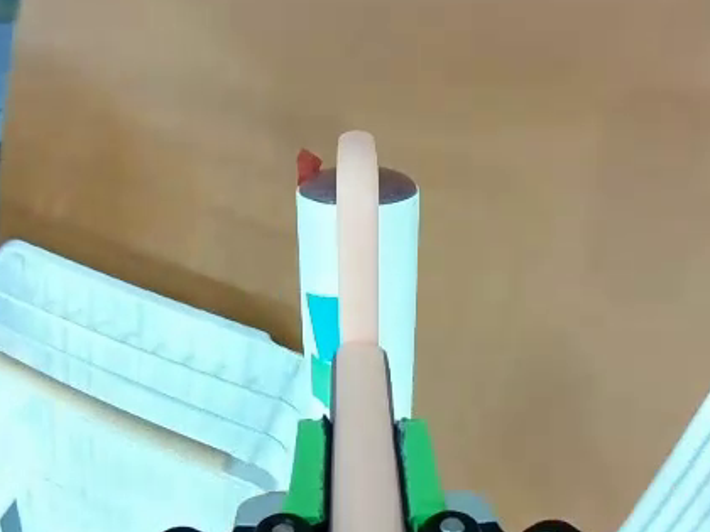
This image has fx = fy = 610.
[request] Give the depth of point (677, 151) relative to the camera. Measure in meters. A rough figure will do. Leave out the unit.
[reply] 0.35
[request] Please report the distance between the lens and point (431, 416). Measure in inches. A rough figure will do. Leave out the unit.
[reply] 18
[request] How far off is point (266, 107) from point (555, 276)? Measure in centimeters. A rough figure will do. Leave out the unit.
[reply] 23
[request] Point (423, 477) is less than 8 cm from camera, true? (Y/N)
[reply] N
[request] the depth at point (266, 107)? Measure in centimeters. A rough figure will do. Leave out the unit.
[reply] 41
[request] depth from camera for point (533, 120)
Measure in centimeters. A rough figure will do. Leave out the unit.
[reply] 37
